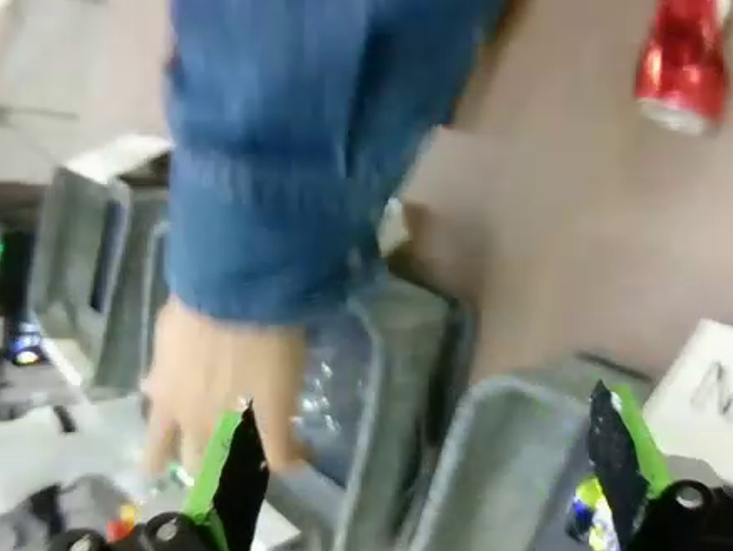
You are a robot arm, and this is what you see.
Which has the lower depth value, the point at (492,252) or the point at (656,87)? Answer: point at (656,87)
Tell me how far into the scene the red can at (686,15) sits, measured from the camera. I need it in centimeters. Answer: 27.6
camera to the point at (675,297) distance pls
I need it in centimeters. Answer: 32.1
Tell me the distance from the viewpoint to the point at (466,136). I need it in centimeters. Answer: 41.5
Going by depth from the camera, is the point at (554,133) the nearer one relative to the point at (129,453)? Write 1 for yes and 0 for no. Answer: 1
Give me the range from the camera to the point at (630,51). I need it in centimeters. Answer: 33.8
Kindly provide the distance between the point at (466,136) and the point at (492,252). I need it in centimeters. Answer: 8.4
